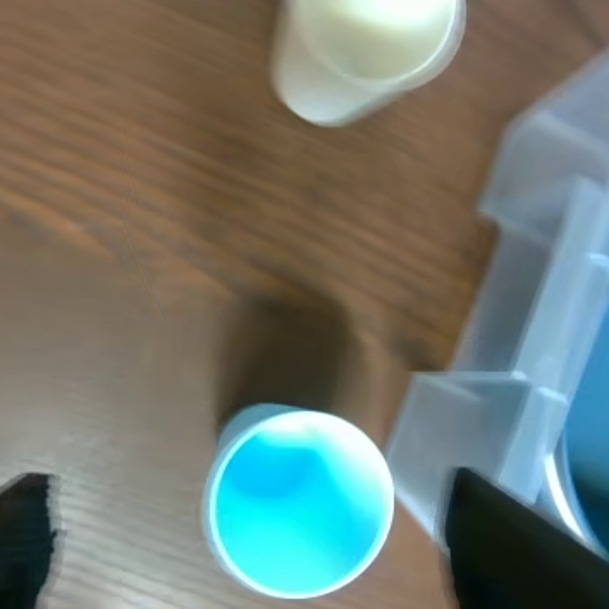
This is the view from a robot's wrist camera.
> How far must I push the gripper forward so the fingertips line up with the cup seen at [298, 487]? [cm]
16.1 centimeters
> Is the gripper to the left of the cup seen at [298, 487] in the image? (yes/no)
yes
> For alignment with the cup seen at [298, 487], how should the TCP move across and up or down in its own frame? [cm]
right 3.5 centimeters and down 15.6 centimeters
